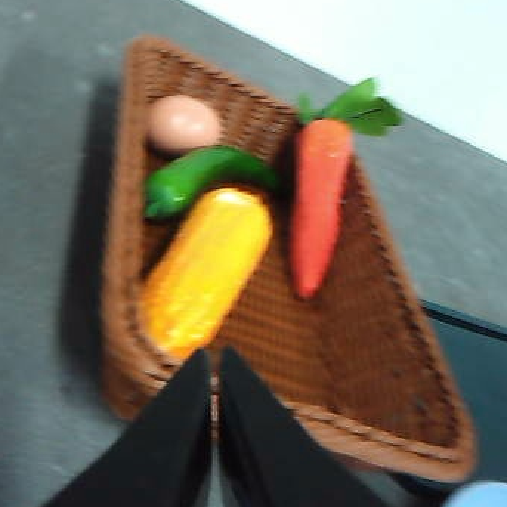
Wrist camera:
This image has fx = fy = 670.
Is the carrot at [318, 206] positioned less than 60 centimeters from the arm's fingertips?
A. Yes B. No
A.
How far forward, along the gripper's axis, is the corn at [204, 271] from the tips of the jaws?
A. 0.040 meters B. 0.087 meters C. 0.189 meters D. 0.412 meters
C.
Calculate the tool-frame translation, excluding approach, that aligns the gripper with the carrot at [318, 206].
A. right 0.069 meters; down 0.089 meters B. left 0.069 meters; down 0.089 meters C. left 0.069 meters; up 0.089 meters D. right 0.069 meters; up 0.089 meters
A.
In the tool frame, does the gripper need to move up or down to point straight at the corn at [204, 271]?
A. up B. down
B.
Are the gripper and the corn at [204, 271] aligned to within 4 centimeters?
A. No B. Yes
A.
